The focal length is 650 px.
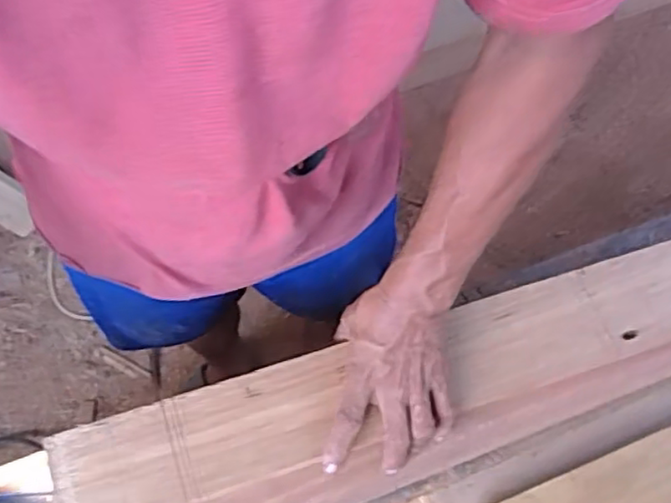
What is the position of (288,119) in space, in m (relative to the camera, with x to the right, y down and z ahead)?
(-0.030, -0.078, 0.392)

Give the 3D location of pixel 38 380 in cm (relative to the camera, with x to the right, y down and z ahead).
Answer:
(-58.2, 25.4, 121.2)

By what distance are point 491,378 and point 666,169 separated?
124.5 cm

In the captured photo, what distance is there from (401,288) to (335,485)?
188 mm

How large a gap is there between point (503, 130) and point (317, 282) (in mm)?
385

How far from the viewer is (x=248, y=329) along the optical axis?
131.4 centimetres

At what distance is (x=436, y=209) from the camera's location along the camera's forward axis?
50.0cm

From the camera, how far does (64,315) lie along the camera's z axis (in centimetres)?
128.2

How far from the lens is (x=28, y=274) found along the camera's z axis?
1313 millimetres

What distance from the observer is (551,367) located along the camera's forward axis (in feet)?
2.012

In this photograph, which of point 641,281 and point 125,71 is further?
point 641,281

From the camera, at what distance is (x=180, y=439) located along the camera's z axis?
547mm

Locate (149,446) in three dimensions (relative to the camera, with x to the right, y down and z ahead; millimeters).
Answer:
(-163, 170, 544)

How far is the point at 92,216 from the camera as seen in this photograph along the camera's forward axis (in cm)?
53.3

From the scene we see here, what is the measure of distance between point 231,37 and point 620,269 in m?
0.481

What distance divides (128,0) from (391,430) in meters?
0.401

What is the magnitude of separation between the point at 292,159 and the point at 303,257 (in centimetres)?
24.7

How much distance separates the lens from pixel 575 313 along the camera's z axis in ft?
2.094

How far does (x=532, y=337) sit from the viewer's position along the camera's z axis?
627mm
